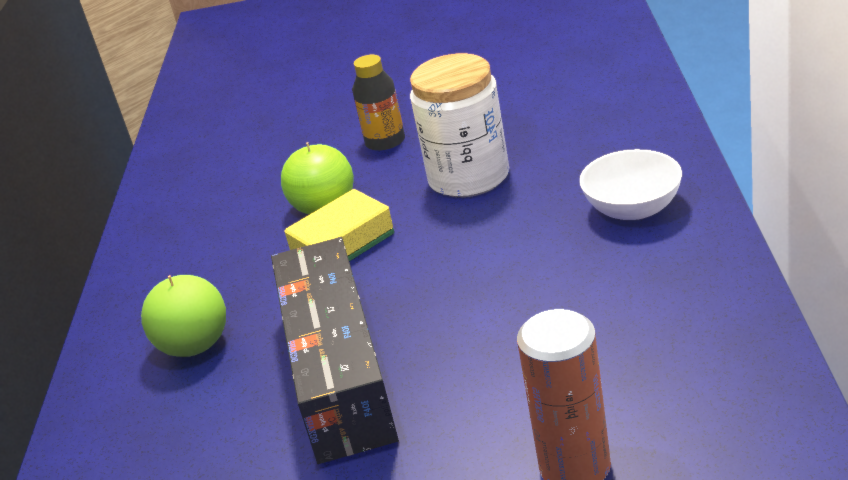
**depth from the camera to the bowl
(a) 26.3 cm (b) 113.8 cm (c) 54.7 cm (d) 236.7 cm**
b

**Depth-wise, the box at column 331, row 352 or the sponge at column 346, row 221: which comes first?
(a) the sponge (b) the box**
b

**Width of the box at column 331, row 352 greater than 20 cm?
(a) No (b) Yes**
a

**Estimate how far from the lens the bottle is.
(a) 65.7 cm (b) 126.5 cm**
b

